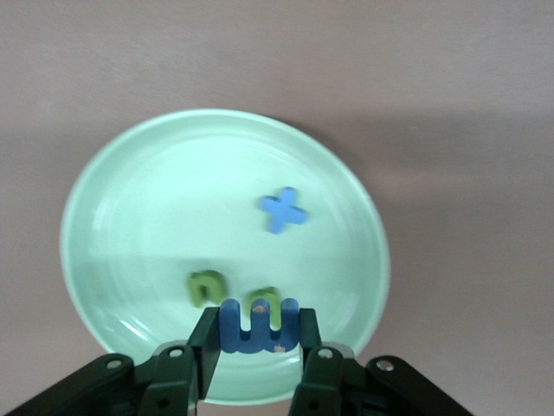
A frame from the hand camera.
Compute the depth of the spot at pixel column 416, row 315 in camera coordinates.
Approx. 23.9 centimeters
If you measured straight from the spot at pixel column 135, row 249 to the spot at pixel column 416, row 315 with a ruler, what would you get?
Approx. 20.3 centimeters
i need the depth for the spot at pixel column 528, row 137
Approx. 19.9 centimeters
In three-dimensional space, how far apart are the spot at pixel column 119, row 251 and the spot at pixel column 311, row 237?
Approx. 13.0 centimeters
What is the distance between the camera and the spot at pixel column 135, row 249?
Approx. 22.8 centimeters
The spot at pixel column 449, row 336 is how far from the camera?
Approx. 24.3 centimeters
